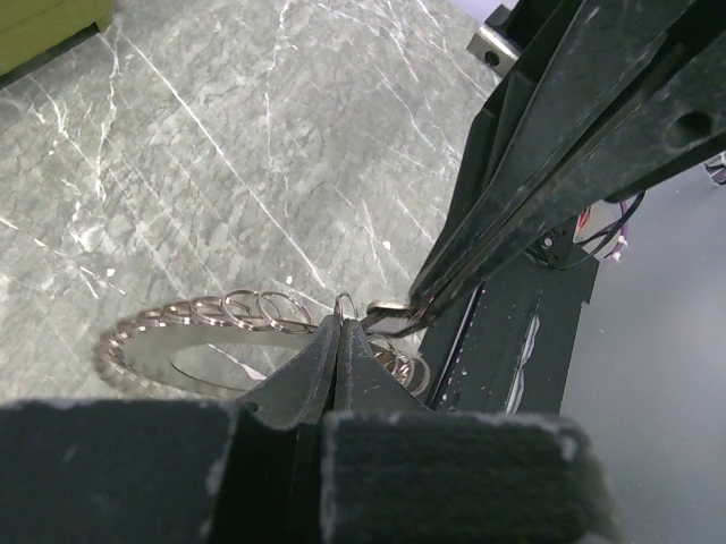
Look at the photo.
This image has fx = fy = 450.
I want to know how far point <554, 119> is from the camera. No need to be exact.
10cm
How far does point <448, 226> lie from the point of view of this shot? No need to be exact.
14cm
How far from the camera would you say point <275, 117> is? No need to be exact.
46cm
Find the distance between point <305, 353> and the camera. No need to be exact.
11cm
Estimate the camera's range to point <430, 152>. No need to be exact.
51cm
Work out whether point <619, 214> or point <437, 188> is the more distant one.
point <619, 214>
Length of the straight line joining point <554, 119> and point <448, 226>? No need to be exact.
5cm
